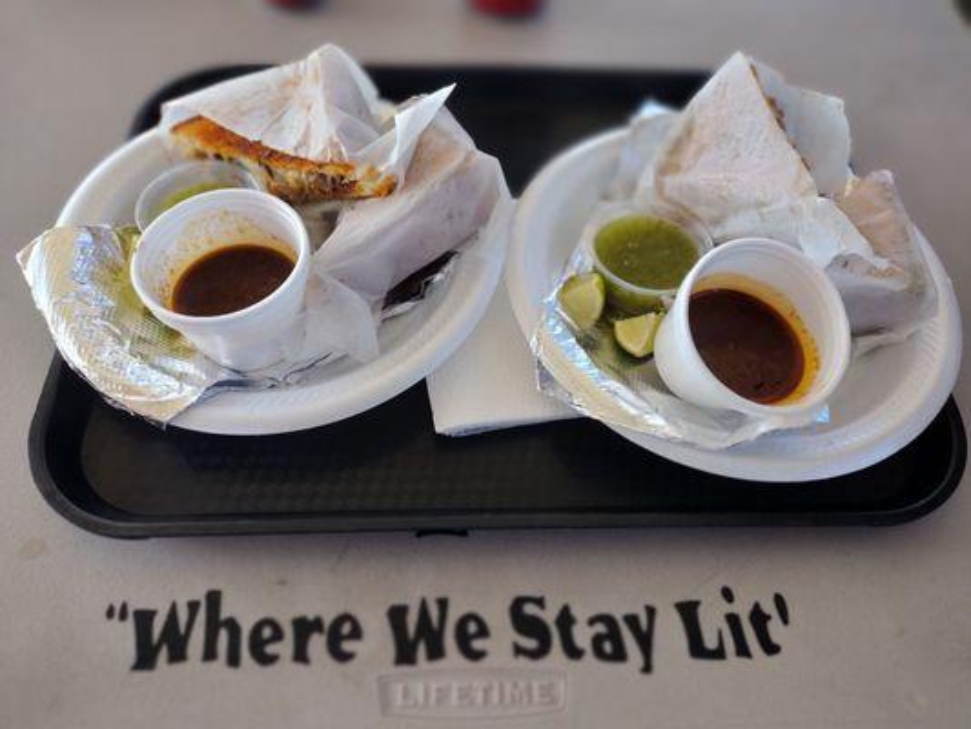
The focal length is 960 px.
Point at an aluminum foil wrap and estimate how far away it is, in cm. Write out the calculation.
Position in the image: (137, 336)
Opposite edges: (35, 303), (421, 299)
Span in pixels = √((421 - 35)² + (303 - 299)²) = 386 px
True span ≈ 17.9 cm
Distance from the camera = focal length · true span / span in pixels = 960 · 17.9 / 386 = 44.5 cm
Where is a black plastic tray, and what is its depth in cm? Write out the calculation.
Position in the image: (401, 431)
Opposite edges: (30, 445), (948, 401)
Span in pixels = √((948 - 30)² + (445 - 401)²) = 919 px
True span ≈ 43.3 cm
Distance from the camera = focal length · true span / span in pixels = 960 · 43.3 / 919 = 45.2 cm
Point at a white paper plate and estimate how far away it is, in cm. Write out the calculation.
Position in the image: (791, 454)
Opposite edges: (514, 221), (919, 432)
Span in pixels = √((919 - 514)² + (432 - 221)²) = 457 px
True span ≈ 22.0 cm
Distance from the camera = focal length · true span / span in pixels = 960 · 22.0 / 457 = 46.2 cm
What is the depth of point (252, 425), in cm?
43.3
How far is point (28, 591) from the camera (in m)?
0.432
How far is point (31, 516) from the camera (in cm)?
45.0
